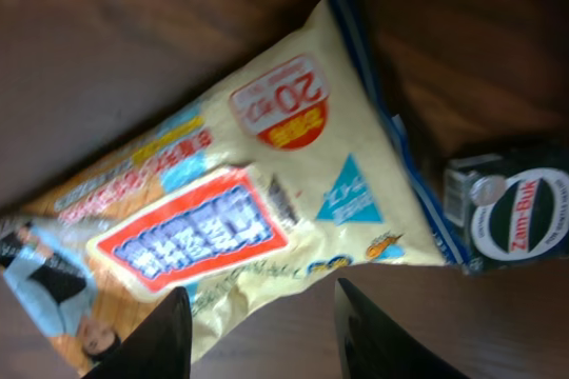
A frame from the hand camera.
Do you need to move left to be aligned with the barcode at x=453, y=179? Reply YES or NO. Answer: NO
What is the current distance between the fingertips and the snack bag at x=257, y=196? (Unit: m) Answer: approximately 0.063 metres
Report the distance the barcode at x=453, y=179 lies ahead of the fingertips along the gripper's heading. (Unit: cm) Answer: approximately 9.8 centimetres
